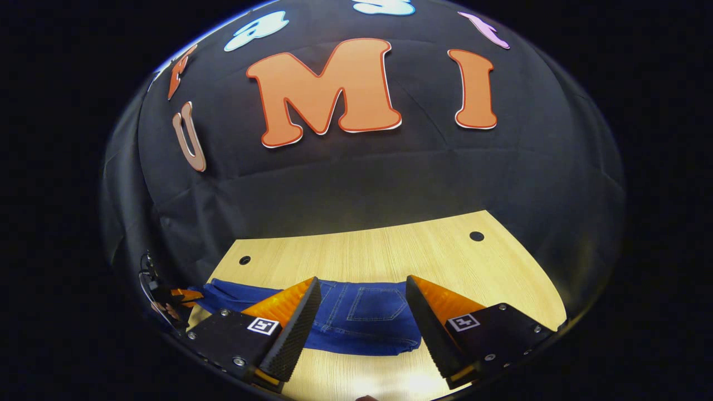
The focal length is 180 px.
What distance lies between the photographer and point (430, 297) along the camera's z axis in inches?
4.01

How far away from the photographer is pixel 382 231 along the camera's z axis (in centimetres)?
63.4

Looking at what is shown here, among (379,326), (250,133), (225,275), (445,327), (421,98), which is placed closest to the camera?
(445,327)

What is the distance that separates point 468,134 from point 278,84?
20.62 inches

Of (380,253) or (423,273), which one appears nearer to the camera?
(423,273)

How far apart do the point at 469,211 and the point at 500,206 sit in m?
0.17

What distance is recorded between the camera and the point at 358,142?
0.42 meters

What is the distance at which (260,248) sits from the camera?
63.6 cm

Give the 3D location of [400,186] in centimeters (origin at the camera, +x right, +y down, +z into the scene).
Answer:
(12.9, -6.4, 52.2)

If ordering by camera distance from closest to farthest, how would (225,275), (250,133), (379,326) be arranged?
(379,326) → (250,133) → (225,275)

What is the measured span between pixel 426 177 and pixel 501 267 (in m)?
0.39

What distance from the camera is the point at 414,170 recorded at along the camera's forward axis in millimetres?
483

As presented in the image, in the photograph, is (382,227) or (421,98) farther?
(382,227)

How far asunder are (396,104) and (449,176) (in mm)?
290

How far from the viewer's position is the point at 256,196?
526 millimetres

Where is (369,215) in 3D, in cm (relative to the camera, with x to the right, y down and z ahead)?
(4.0, 3.9, 60.0)

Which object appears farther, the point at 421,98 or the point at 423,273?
the point at 423,273

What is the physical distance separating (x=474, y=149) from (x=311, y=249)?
65.7 centimetres

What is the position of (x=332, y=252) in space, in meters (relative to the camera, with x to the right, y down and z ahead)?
(-0.083, 0.175, 0.572)

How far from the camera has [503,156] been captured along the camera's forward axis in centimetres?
43.4

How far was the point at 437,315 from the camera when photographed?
0.261ft

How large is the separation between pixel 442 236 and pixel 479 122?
43.2cm

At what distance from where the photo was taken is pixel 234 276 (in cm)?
48.8
